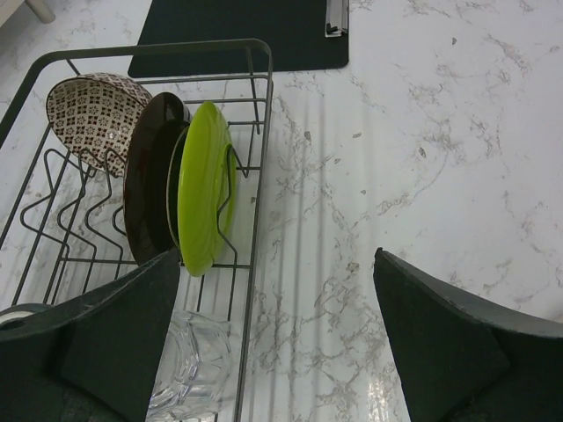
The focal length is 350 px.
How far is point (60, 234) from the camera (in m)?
0.40
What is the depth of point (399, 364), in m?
0.12
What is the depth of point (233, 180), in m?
0.33
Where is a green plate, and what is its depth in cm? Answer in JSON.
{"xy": [204, 188], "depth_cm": 24.8}
